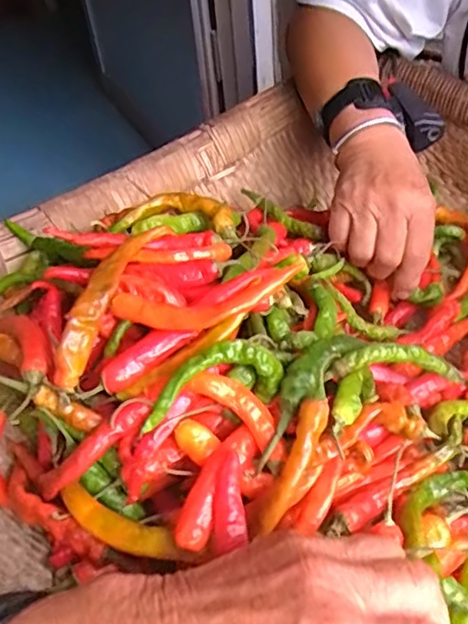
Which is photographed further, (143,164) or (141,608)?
(143,164)

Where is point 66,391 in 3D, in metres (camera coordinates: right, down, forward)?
(-0.086, 0.041, 0.315)

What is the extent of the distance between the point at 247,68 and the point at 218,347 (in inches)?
31.56

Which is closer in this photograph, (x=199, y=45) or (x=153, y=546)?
(x=153, y=546)

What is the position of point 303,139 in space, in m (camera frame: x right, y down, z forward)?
(0.069, -0.171, 0.584)

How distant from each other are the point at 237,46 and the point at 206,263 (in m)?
0.72

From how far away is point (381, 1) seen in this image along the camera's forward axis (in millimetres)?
523

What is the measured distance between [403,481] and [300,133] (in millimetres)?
376

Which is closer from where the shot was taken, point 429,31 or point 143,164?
point 143,164

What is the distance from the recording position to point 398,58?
597mm

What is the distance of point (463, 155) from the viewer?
59.4 centimetres

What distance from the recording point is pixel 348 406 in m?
0.30

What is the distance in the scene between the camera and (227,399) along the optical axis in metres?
0.30

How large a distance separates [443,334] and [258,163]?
23.6 centimetres

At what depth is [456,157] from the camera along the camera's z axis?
0.60 m

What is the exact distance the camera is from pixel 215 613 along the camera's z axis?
0.22 meters

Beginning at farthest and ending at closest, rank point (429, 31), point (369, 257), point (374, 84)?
point (429, 31) → point (374, 84) → point (369, 257)

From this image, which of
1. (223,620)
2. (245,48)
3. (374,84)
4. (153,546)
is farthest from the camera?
(245,48)

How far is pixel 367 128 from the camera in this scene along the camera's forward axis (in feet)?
1.54

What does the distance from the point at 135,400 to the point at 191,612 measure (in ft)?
0.39

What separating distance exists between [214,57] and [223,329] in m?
0.80

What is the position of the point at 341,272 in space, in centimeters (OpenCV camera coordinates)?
(8.5, -3.1, 46.9)

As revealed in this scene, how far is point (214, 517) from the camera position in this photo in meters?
0.28
